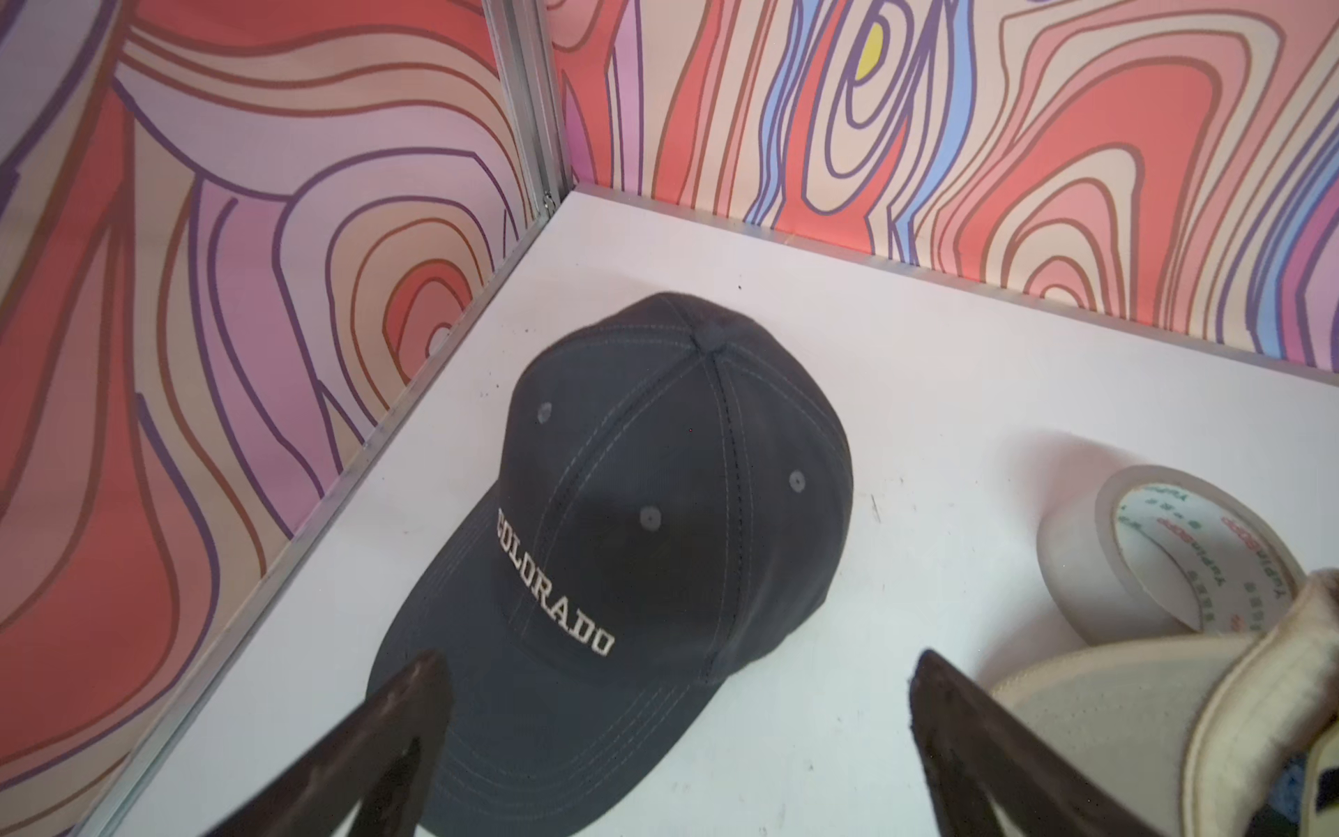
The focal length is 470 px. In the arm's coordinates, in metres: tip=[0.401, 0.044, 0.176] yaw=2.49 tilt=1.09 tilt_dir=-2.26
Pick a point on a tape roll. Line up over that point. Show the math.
Tape roll: pixel (1160, 559)
Spot straight below the gripper: (653, 727)
Gap right in the picture ≈ 0.300 m
Gap up in the picture ≈ 0.078 m
Picture right, in the arm's axes = (cos(yaw), sin(yaw)) = (cos(2.49), sin(2.49)) = (-0.795, 0.606)
Picture up, in the arm's axes = (-sin(yaw), cos(yaw)) = (-0.606, -0.795)
Move = gap right × picture right + gap up × picture up = 0.300 × (-0.795, 0.606) + 0.078 × (-0.606, -0.795) = (-0.286, 0.120) m
New position = tip + move = (0.401, 0.044) + (-0.286, 0.120) = (0.115, 0.164) m
Distance to move = √((-0.286)² + 0.120²) = 0.310 m
Already lined up (within 0.02 m)? 0.310 ≥ 0.02, so no
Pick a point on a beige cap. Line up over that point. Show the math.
Beige cap: pixel (1178, 719)
Spot straight below the gripper: (653, 727)
Gap right in the picture ≈ 0.218 m
Gap up in the picture ≈ -0.001 m
Picture right, in the arm's axes = (cos(yaw), sin(yaw)) = (cos(2.49), sin(2.49)) = (-0.795, 0.606)
Picture up, in the arm's axes = (-sin(yaw), cos(yaw)) = (-0.606, -0.795)
Move = gap right × picture right + gap up × picture up = 0.218 × (-0.795, 0.606) + (-0.001) × (-0.606, -0.795) = (-0.173, 0.133) m
New position = tip + move = (0.401, 0.044) + (-0.173, 0.133) = (0.228, 0.177) m
Distance to move = √((-0.173)² + 0.133²) = 0.218 m
Already lined up (within 0.02 m)? 0.218 ≥ 0.02, so no
